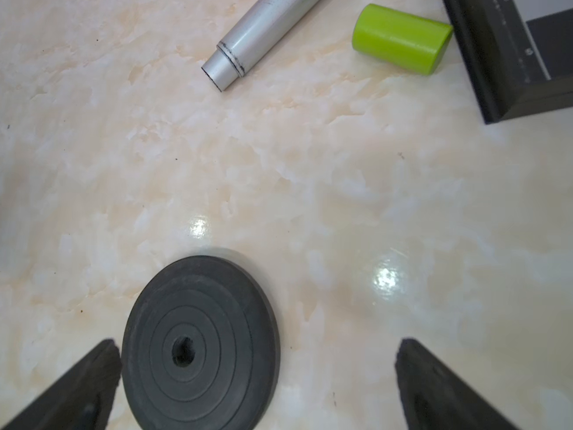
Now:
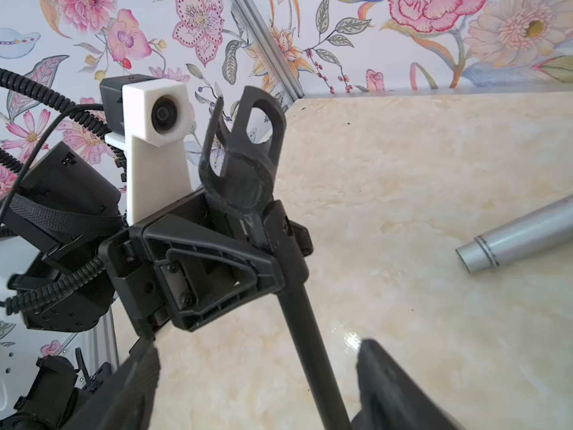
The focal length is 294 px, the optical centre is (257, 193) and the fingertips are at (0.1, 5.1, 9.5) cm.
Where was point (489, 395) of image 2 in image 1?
[255, 210]
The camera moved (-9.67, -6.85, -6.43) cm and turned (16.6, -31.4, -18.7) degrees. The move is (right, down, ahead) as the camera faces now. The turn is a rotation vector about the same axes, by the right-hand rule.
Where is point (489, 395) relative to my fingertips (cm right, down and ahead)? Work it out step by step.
Same point in image 1: (255, 210)
Lens distortion: small
With the camera's turn undone = (255, 210) rotated by (-16.6, 31.4, 18.7) degrees = (414, 340)
Disparity in x = 414 - 489 = -75 px
Pixels from centre = 414 - 257 = 157 px
Depth = (focal length * move right - pixels from centre * move ahead) / disparity = (294 * (-9.67) - 157 * (-6.43)) / (-75) = (-2842.98 - (-1009.51)) / (-75) = -1833.47 / (-75) = 24.4 cm
Right of the camera ≈ 19.3 cm
Down from the camera ≈ 15.7 cm
From the fingertips = (right, down, depth) - fingertips = (19.3, 15.7, 24.4) - (0.1, 5.1, 9.5) = (19.2, 10.6, 14.9) cm
Between the fingers? no
